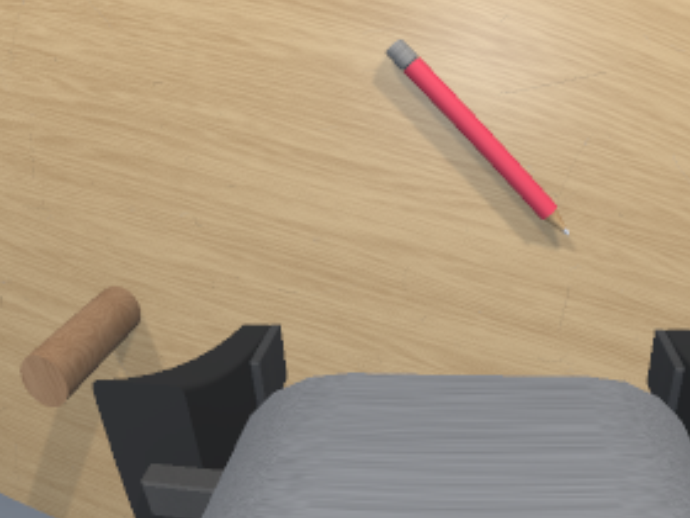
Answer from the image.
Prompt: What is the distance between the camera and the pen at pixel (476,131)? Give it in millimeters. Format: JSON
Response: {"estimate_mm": 279}

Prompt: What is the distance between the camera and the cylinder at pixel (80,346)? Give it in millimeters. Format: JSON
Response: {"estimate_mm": 301}

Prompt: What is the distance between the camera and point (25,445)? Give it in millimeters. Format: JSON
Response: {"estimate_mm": 420}

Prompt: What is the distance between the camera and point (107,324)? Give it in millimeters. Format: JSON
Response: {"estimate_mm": 325}

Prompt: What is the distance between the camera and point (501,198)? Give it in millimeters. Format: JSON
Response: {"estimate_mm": 297}

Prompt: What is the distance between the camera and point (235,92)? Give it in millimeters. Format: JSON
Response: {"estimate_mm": 303}

